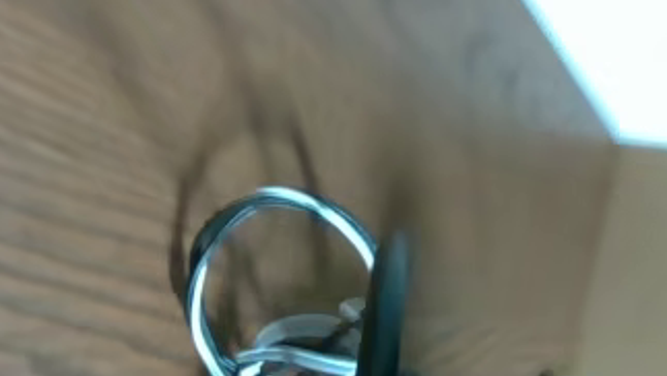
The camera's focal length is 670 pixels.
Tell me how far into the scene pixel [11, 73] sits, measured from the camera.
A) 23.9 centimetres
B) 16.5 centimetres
A)
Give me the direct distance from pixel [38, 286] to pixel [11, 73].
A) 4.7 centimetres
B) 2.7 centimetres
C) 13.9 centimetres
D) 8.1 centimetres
D)
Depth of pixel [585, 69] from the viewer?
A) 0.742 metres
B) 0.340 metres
A)
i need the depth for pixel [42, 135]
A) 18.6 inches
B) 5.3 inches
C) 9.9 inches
C)
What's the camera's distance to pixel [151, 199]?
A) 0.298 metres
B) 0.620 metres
A)
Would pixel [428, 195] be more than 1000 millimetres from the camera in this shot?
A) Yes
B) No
B)
